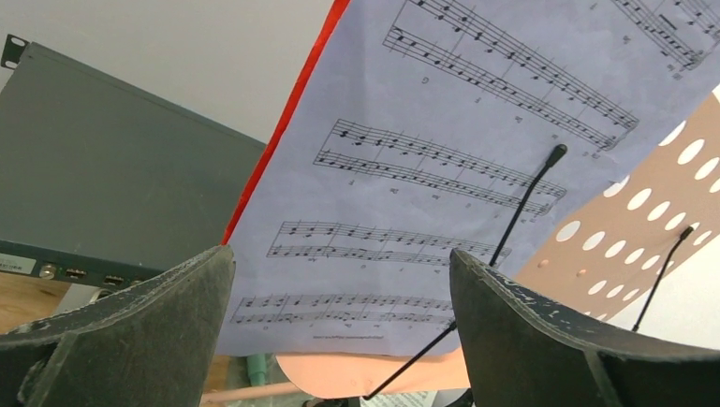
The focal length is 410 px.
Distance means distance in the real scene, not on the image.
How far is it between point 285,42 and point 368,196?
460 millimetres

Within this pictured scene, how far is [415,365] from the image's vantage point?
31.0cm

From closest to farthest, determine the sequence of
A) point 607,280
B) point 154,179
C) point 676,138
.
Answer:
point 676,138, point 607,280, point 154,179

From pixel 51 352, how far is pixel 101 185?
0.382 metres

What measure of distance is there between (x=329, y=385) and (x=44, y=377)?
21.7cm

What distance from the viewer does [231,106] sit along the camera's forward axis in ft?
2.008

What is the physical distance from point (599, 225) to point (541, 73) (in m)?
0.171

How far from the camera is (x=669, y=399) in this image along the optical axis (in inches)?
1.90

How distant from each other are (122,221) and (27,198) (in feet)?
0.237

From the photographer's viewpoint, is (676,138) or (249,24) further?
(249,24)

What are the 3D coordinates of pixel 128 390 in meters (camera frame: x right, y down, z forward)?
(-0.047, 0.038, 0.080)

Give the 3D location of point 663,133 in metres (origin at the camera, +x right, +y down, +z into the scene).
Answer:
(0.170, -0.039, 0.226)

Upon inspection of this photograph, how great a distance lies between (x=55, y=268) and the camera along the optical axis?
0.325 meters

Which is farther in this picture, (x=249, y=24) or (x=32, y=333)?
(x=249, y=24)

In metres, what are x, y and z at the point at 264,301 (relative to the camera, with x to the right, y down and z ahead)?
(-0.049, 0.050, 0.206)

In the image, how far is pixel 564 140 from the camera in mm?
212

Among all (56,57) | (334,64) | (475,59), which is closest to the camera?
(334,64)

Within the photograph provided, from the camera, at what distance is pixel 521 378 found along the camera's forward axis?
83 mm

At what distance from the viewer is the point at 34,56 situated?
444 millimetres

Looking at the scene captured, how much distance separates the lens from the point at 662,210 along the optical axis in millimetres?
320

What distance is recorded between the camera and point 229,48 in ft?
1.808

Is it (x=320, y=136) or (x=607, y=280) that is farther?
(x=607, y=280)

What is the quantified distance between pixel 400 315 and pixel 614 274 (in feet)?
0.768
